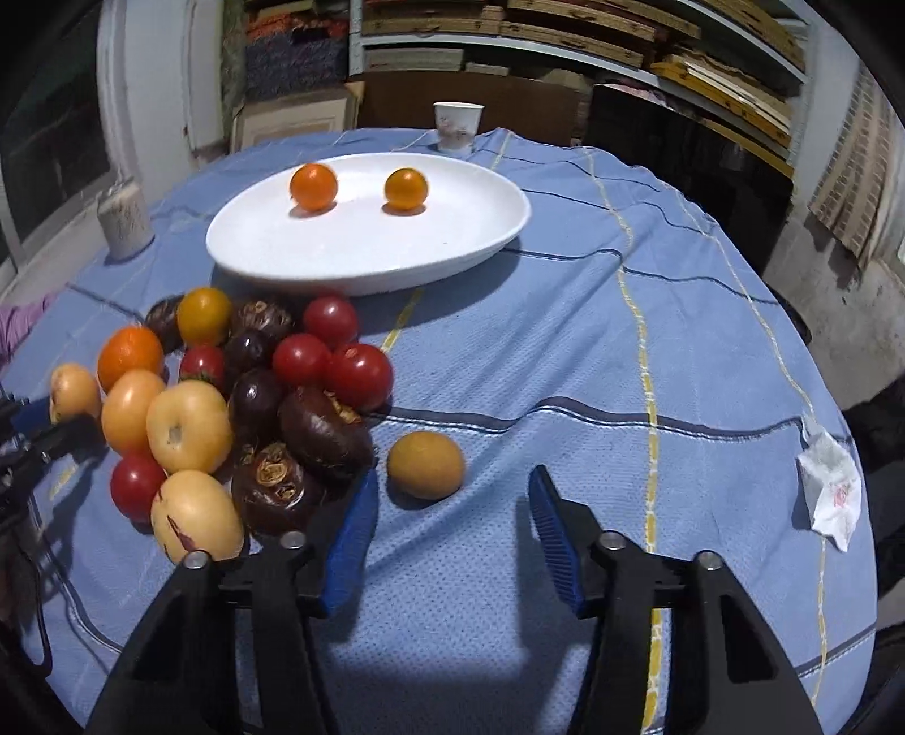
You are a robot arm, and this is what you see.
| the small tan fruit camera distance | 11.7 centimetres |
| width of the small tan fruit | 2.8 centimetres |
